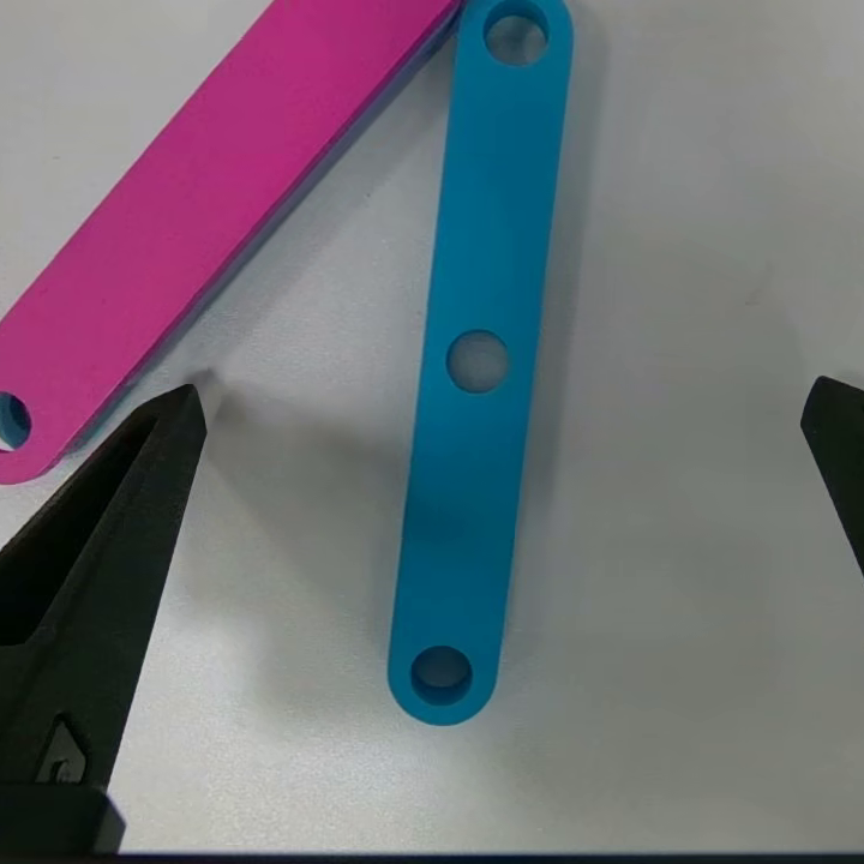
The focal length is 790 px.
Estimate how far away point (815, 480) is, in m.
0.133
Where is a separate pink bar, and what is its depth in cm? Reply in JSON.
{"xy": [323, 52], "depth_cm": 11.7}
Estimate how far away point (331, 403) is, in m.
0.133
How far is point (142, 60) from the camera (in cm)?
13.0
